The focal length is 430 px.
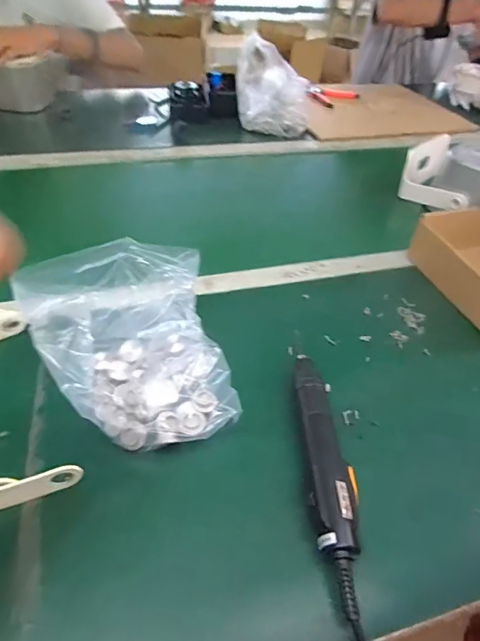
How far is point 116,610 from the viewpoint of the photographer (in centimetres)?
32.5

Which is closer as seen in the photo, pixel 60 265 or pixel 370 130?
pixel 60 265

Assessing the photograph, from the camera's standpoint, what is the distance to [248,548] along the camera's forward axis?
1.166 ft

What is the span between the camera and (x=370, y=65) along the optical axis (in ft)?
4.519

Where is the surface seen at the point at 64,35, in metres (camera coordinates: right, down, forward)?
(-0.410, -0.667, 1.002)

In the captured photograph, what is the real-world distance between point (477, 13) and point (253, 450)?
1225 millimetres

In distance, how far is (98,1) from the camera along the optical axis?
116.4cm

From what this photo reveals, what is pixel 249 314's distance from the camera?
52.0cm

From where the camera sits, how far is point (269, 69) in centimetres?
95.8

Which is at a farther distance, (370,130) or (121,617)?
(370,130)

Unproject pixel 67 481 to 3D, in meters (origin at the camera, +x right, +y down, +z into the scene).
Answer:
(-0.148, 0.138, 0.366)

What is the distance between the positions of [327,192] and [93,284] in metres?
0.600

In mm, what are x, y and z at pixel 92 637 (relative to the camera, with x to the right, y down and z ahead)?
(-107, 231, 312)

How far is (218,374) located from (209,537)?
0.149 metres

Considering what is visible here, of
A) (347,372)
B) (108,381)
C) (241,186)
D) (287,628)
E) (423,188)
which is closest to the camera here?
(287,628)

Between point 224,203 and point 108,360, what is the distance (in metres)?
0.473

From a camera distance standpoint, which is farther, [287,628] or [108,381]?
[108,381]

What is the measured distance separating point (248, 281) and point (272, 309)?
0.254 ft

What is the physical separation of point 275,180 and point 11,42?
65.0 centimetres

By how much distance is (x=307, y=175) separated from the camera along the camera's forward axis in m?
0.872

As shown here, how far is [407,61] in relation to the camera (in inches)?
53.94

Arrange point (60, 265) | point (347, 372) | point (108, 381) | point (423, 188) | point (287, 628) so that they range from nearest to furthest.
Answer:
point (287, 628), point (60, 265), point (108, 381), point (347, 372), point (423, 188)

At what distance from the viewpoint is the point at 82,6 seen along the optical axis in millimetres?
1150
